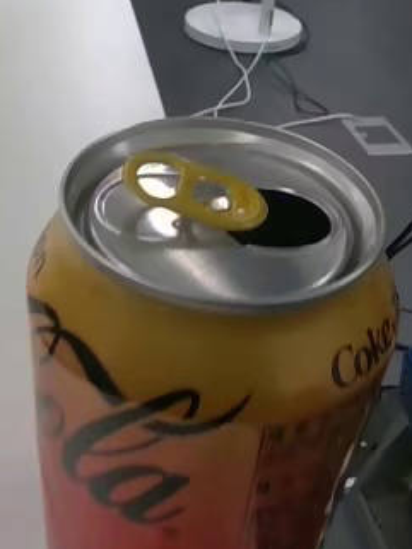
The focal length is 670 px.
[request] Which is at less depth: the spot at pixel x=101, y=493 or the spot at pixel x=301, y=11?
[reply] The spot at pixel x=101, y=493.
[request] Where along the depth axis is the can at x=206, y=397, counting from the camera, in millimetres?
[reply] Roughly 101 mm.
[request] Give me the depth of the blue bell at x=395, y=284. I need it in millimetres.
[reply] Not visible.
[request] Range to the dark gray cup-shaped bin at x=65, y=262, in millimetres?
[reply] No dark gray cup-shaped bin in this image.
